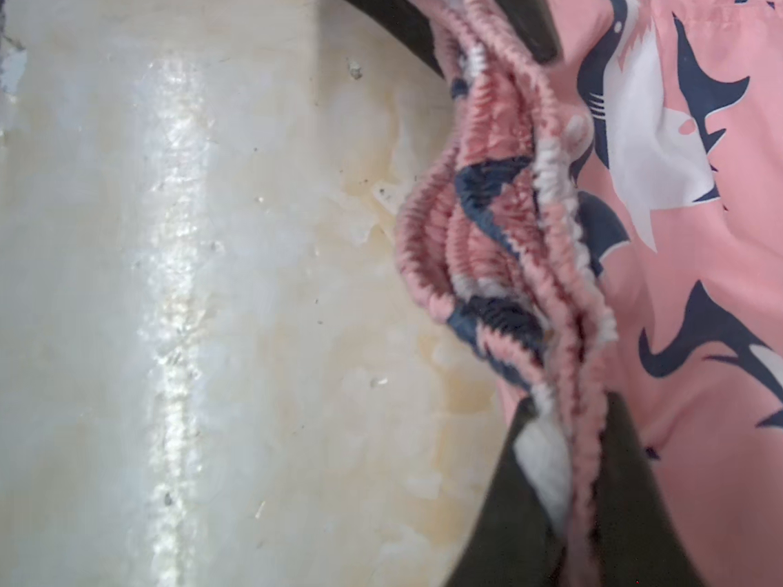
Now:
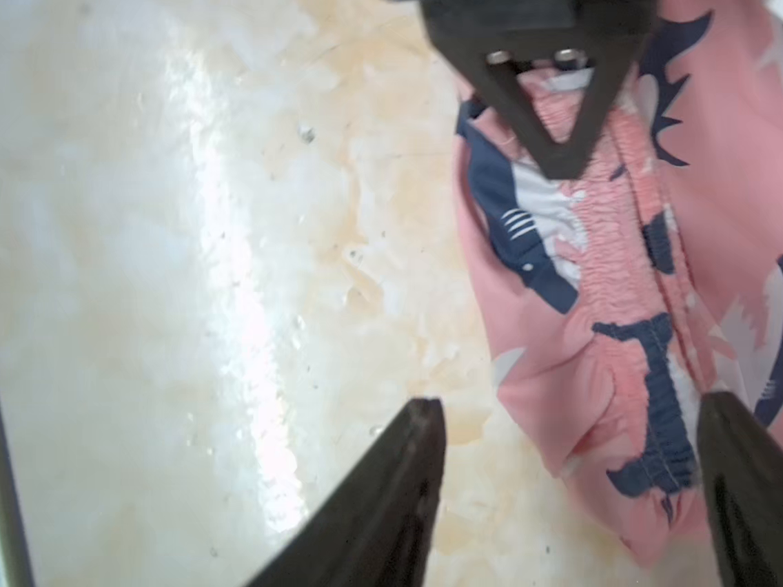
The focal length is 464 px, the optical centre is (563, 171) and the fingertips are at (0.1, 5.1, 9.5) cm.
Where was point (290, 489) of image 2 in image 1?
[274, 433]
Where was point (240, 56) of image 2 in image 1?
out of view
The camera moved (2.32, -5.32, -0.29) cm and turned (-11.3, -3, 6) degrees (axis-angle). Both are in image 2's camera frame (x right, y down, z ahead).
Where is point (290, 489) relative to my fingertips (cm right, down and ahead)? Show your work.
Match in image 1: (274, 433)
Lens distortion: small
Without the rotation = (274, 433) rotated by (11.3, 3, -6) degrees = (351, 341)
Disparity in y = 341 - 489 = -148 px
Pixels from centre = 341 - 171 = 170 px
Depth = (focal length * move down - pixels from centre * move ahead) / disparity = (464 * (-5.32) - 170 * (-0.29)) / (-148) = (-2468.48 - (-49.3)) / (-148) = -2419.18 / (-148) = 16.3 cm
Right of the camera ~ -9.6 cm
Down from the camera ~ 10.4 cm
Offset = (right, down, depth) - fingertips = (-9.6, 10.4, 16.3) - (0.1, 5.1, 9.5) = (-9.7, 5.3, 6.8) cm
If I closed now, would that point be between the fingertips? no
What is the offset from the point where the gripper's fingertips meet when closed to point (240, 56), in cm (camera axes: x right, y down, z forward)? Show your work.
Match in image 1: out of view, so can't triangulate
Depth by eye ~ 18.7 cm
Right of the camera ~ -13.1 cm
Down from the camera ~ -4.3 cm
Offset = (right, down, depth) - fingertips = (-13.1, -4.3, 18.7) - (0.1, 5.1, 9.5) = (-13.2, -9.4, 9.2) cm
If I closed now, would that point be between the fingertips? no
